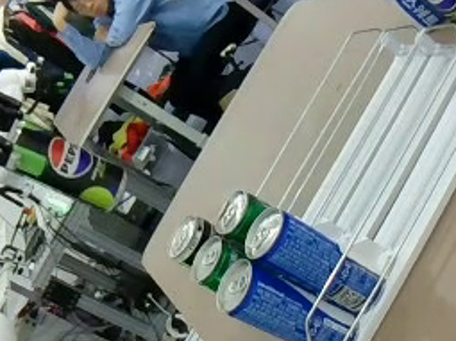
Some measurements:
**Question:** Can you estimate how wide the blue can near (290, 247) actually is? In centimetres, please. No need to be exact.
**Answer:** 5 cm

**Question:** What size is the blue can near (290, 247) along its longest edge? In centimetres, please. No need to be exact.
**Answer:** 13 cm

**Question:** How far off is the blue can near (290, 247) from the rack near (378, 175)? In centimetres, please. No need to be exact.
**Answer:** 20 cm

